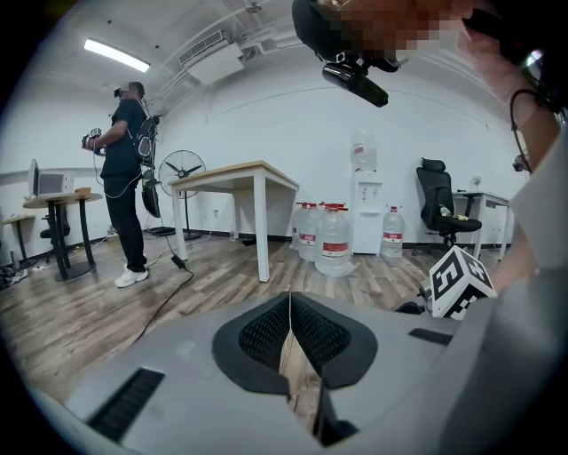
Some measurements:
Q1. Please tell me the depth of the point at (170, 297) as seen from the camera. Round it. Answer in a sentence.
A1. The depth is 0.6 metres.

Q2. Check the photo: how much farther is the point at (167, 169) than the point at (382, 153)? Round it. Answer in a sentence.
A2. Depth difference is 0.3 metres.

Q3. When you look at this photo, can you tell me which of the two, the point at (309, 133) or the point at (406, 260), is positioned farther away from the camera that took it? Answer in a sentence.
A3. That's the point at (309, 133).

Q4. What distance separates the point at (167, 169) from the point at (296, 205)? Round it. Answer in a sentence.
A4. They're about 2.0 metres apart.

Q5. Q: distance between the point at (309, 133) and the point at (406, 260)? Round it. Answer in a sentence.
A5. They're about 1.8 metres apart.

